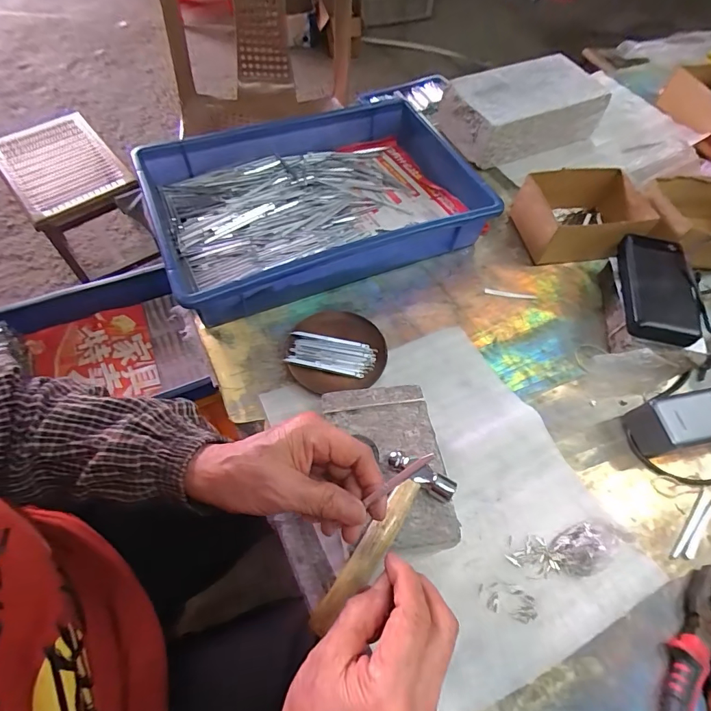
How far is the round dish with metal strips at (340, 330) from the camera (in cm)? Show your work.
Edge pixels: (286, 364), (386, 364)
Actual size ~ 11.9 cm
Size in pixels = 386 - 286 = 100 px
Focal length ~ 420 px
Depth = focal length * actual size / size in pixels = 420 * 11.9 / 100 = 50.0 cm
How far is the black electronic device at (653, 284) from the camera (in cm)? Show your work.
Edge pixels: (651, 237), (668, 345)
Actual size ~ 13.5 cm
Size in pixels = sqrt((668 - 651)**2 + (345 - 237)**2) = 109 px
Depth = focal length * actual size / size in pixels = 420 * 13.5 / 109 = 52.0 cm
